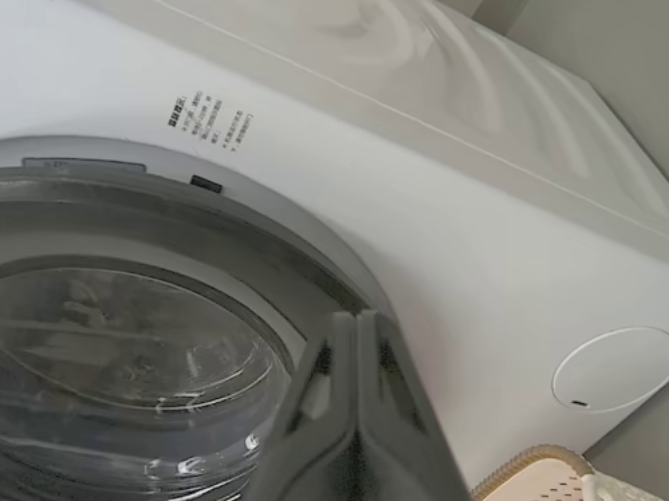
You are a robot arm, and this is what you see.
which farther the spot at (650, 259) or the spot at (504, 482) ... the spot at (504, 482)
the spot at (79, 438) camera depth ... 23.4 inches
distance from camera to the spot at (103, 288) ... 18.3 inches
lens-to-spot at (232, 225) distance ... 14.6 inches
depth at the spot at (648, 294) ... 18.4 inches
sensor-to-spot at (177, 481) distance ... 23.8 inches
